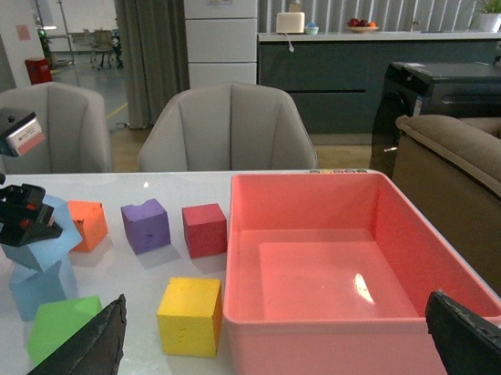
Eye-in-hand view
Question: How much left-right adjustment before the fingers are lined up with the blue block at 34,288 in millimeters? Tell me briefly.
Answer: 247 mm left, roughly.

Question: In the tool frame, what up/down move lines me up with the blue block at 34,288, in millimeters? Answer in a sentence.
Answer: Go 217 mm down.

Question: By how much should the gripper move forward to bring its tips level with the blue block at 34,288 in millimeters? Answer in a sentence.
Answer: It's 259 mm.

